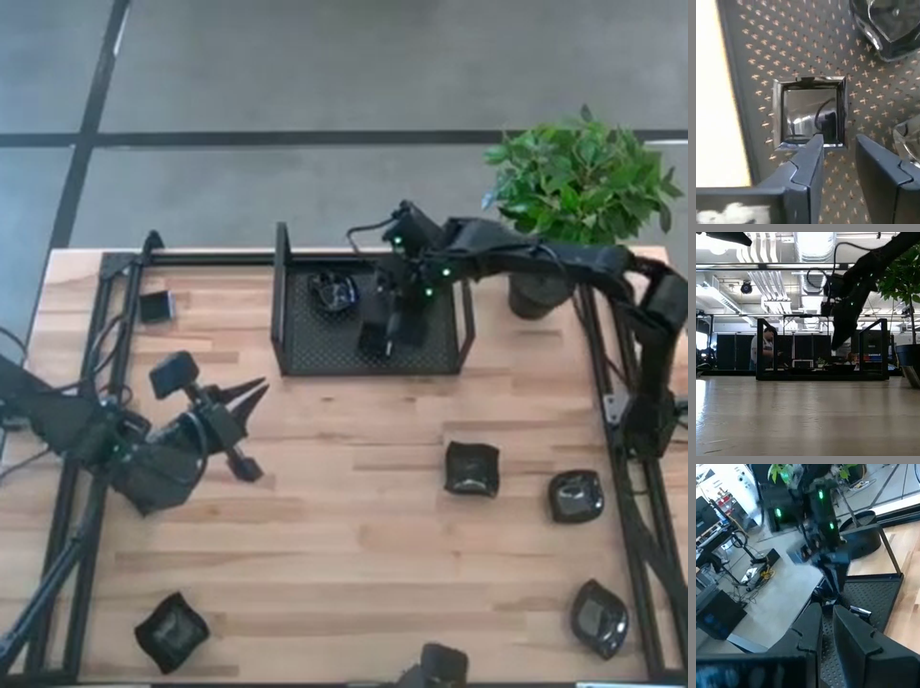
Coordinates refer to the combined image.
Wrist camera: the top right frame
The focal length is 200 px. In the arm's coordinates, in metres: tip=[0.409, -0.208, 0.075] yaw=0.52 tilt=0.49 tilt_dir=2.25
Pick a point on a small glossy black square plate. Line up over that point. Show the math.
Small glossy black square plate: pixel (810, 112)
Going straight down, the gripper lands at: (843, 142)
Offset right in the image ≈ -0.029 m
Offset up in the image ≈ 0.027 m
Image right, in the arm's axes = (cos(yaw), sin(yaw)) = (cos(0.52), sin(0.52)) = (0.868, 0.497)
Image up, in the arm's axes = (-sin(yaw), cos(yaw)) = (-0.497, 0.868)
Move = offset right × image right + offset up × image up = -0.029 × (0.868, 0.497) + 0.027 × (-0.497, 0.868) = (-0.039, 0.009) m
Target = tip + move = (0.409, -0.208) + (-0.039, 0.009) = (0.370, -0.199) m
Length of the move = √((-0.039)² + 0.009²) = 0.040 m
Lined up before moving (within 0.02 m)? 0.040 ≥ 0.02, so no
